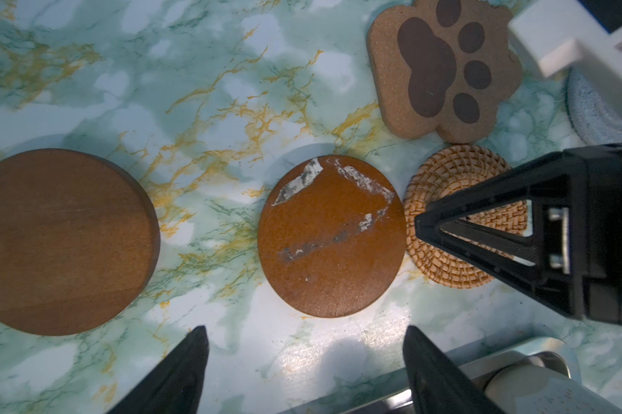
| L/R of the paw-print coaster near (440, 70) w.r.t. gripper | right |
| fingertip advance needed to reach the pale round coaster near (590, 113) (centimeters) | 14.7 |
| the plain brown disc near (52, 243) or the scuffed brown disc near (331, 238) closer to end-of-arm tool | scuffed brown disc |
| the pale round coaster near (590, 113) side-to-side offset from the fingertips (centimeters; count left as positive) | -24.3 |
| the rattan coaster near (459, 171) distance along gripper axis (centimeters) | 11.2 |
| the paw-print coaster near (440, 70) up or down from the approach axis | up |
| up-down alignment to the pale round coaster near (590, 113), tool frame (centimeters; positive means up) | 5.8 |
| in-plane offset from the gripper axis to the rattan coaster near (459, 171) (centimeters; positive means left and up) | (-12.1, 2.2) |
